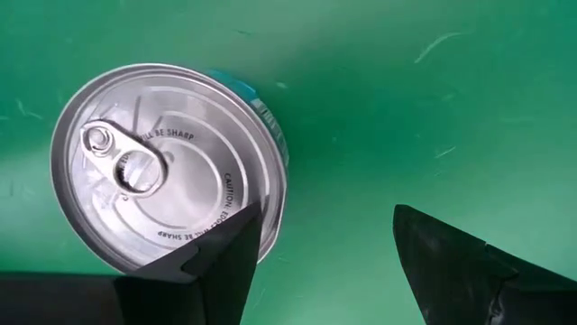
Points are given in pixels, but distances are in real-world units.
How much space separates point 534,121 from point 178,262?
15.1cm

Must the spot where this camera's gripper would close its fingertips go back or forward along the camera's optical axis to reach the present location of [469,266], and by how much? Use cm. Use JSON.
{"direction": "back", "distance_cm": 4.3}

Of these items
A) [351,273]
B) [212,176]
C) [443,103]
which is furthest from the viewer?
[351,273]

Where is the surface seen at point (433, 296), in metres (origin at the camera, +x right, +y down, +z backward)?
(0.039, 0.036, -0.080)

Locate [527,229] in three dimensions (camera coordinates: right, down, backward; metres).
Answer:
(0.118, 0.032, -0.144)

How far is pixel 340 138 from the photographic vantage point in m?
0.134

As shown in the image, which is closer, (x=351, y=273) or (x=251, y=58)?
(x=251, y=58)

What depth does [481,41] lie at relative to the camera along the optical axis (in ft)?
0.387

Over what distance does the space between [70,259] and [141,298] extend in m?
0.160

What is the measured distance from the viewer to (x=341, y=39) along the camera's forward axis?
121 mm

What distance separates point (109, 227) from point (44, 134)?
6.7 centimetres

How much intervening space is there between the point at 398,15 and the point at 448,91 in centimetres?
3.9

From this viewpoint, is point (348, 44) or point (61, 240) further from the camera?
point (61, 240)

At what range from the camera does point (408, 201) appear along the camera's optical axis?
142 millimetres

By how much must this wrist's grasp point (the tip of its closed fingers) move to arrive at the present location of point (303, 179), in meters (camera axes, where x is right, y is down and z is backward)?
(-0.004, -0.012, -0.032)

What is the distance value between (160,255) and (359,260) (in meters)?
0.115

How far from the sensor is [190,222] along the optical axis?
0.366 feet

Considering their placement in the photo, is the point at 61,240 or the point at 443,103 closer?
the point at 443,103

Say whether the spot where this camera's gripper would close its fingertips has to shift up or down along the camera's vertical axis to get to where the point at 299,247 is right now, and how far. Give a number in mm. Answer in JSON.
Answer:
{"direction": "down", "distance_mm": 24}

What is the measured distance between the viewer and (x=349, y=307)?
0.542ft

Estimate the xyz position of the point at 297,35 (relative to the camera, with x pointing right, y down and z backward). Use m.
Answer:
(0.003, -0.054, -0.121)

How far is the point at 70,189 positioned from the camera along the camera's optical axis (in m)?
0.112

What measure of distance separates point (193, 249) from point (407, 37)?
113 millimetres

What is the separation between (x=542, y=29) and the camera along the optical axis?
0.379 feet

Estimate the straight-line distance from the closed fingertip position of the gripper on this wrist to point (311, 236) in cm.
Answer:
4.5

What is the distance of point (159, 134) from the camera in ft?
0.342

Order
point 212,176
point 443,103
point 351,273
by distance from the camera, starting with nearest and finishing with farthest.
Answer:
1. point 212,176
2. point 443,103
3. point 351,273
